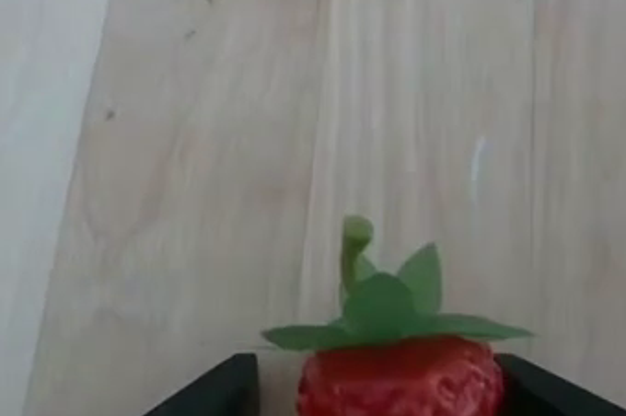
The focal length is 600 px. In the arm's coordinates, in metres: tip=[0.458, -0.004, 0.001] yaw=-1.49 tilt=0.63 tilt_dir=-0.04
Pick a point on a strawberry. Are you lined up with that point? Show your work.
Strawberry: at (398, 411)
Where the gripper would land if lowered vertically: (376, 385)
Error right in the picture ≈ -0.001 m
Error up in the picture ≈ -0.006 m
Picture right, in the arm's axes = (cos(yaw), sin(yaw)) = (cos(-1.49), sin(-1.49)) = (0.081, -0.997)
Picture up, in the arm's axes = (-sin(yaw), cos(yaw)) = (0.997, 0.081)
Move = error right × picture right + error up × picture up = -0.001 × (0.081, -0.997) + (-0.006) × (0.997, 0.081) = (-0.006, 0.001) m
New position = tip + move = (0.458, -0.004) + (-0.006, 0.001) = (0.452, -0.003) m
Distance to move = √((-0.006)² + 0.001²) = 0.006 m
Lined up (within 0.02 m)? 0.006 < 0.02, so yes
